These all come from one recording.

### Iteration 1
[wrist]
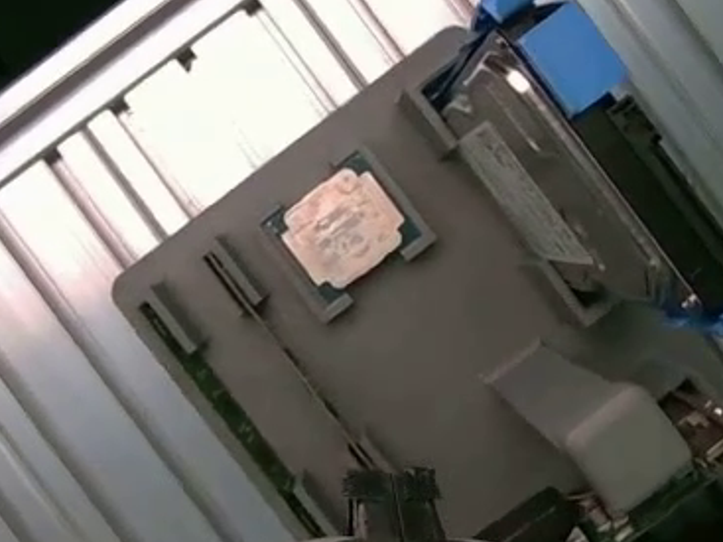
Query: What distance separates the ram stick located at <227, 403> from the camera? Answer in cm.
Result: 35.2 centimeters.
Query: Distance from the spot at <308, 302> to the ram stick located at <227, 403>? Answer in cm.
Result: 5.8 centimeters.
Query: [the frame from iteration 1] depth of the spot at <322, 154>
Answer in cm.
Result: 35.8 centimeters.

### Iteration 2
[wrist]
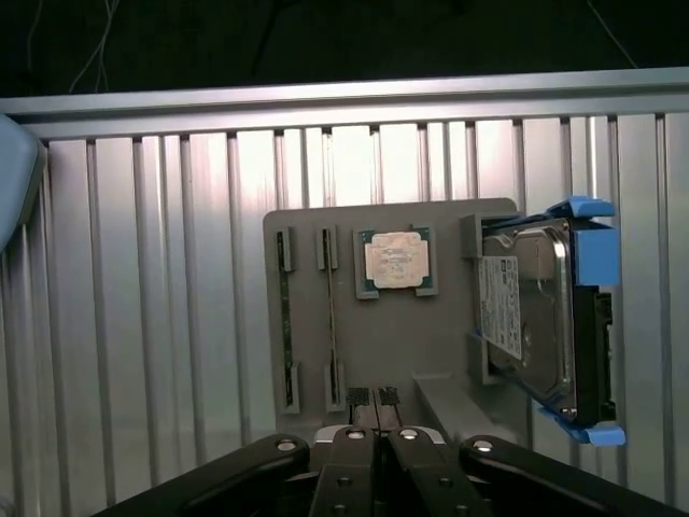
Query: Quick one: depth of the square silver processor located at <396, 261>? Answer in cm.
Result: 33.2 centimeters.
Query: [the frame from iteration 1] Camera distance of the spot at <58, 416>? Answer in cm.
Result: 36.9 centimeters.
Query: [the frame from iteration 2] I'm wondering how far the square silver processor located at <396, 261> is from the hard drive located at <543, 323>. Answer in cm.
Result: 13.2 centimeters.

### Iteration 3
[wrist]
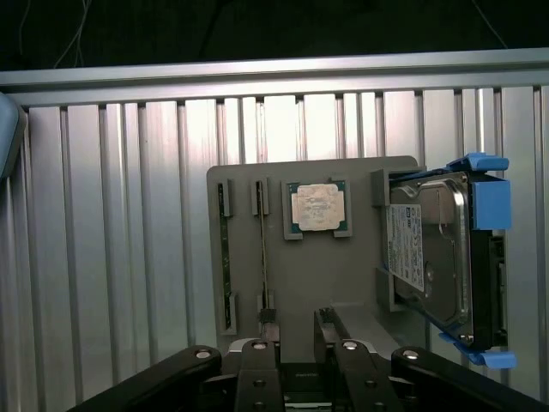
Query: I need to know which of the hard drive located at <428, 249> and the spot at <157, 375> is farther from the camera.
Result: The hard drive located at <428, 249>.
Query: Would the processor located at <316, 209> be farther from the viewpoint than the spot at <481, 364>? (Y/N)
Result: Y.
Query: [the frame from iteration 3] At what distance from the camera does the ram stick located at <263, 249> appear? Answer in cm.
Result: 32.5 centimeters.
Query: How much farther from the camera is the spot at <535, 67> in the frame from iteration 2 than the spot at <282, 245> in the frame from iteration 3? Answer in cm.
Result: 83.3 centimeters.
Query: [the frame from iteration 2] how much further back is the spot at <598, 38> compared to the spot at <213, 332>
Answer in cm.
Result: 81.9 centimeters.
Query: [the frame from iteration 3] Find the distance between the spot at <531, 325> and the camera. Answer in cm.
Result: 34.0 centimeters.
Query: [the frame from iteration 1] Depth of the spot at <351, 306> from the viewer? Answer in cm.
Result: 36.0 centimeters.
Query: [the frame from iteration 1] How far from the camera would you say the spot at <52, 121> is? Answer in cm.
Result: 36.3 centimeters.
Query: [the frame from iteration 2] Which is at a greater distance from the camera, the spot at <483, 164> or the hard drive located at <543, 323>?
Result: The spot at <483, 164>.
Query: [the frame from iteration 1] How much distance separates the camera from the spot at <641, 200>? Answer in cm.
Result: 21.5 centimeters.
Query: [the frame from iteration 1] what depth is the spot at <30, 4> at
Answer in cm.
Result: 113.1 centimeters.
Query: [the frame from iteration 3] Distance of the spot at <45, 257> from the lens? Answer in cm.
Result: 34.1 centimeters.
